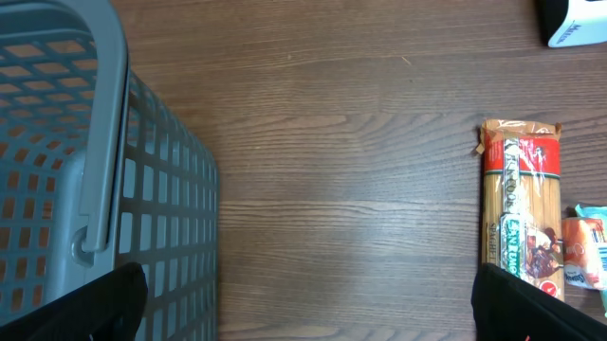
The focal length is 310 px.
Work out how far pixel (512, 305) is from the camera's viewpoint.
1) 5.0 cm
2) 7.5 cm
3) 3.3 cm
2) 7.5 cm
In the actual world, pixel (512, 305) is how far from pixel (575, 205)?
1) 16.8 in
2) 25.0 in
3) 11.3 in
1) 16.8 in
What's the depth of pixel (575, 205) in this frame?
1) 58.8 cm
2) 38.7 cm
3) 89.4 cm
2) 38.7 cm
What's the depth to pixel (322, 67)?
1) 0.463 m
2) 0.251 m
1) 0.463 m
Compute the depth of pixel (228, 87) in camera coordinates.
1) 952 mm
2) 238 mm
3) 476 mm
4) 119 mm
3) 476 mm
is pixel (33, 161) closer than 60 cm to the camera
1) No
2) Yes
2) Yes
